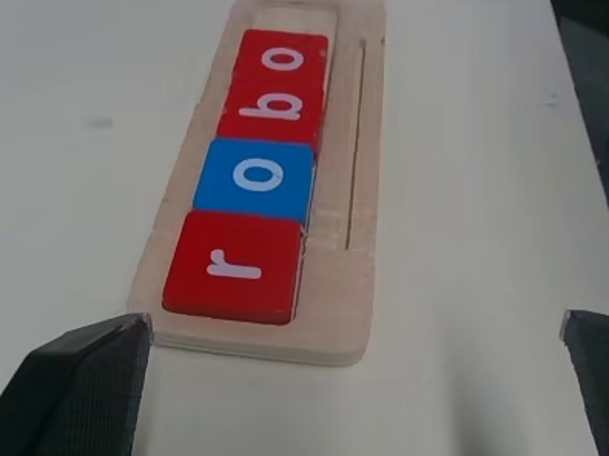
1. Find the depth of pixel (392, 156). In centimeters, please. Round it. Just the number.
20
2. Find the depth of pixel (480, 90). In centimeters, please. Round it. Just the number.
23
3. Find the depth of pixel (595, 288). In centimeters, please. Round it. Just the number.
16
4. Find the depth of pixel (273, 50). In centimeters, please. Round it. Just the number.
22
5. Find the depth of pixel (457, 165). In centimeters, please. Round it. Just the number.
20
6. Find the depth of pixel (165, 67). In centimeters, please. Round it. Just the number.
23
